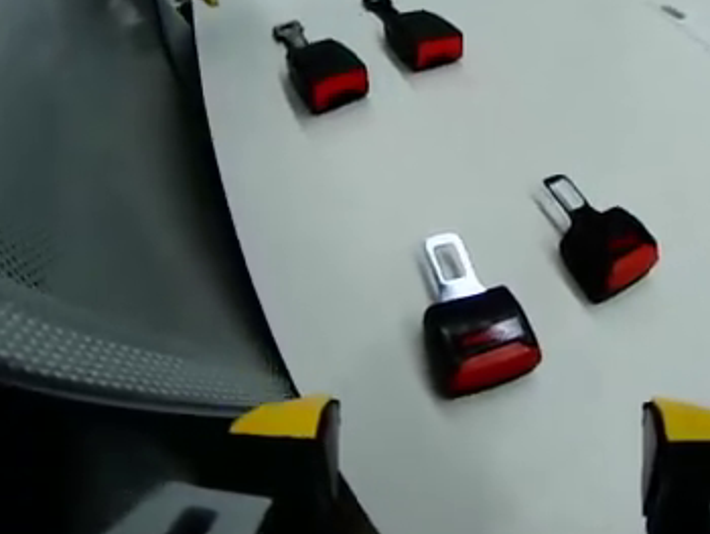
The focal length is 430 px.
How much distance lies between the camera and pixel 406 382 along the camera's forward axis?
215mm

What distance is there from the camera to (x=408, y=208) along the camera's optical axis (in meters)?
0.267

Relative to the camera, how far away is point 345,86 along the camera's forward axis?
0.300 meters

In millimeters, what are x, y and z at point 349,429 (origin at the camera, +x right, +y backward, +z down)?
(-6, -207, 81)

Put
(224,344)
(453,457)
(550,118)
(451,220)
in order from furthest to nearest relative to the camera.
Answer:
1. (550,118)
2. (451,220)
3. (224,344)
4. (453,457)

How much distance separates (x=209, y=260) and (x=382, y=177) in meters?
0.126

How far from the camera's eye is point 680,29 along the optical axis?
1.241ft

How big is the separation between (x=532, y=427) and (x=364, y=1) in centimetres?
43.0

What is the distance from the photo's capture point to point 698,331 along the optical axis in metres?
0.203

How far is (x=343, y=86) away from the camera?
299 mm

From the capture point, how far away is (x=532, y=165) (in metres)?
0.277

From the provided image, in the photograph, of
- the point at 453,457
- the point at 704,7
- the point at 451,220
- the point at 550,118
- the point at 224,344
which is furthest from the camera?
the point at 704,7

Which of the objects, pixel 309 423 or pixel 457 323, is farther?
pixel 457 323

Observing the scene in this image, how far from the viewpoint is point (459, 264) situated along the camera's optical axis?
0.784 feet

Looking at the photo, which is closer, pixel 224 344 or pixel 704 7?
pixel 224 344

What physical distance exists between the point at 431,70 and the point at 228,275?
23.4cm

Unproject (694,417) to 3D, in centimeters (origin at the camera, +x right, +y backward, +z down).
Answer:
(7.5, -7.3, 3.9)

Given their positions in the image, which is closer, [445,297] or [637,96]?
[445,297]

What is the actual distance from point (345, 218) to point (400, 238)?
0.037m

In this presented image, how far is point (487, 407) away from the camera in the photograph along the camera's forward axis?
0.670 feet

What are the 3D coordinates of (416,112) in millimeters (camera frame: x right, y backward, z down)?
(44, -310, -117)

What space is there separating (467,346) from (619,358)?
3.76 inches

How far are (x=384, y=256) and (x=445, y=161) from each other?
0.086m
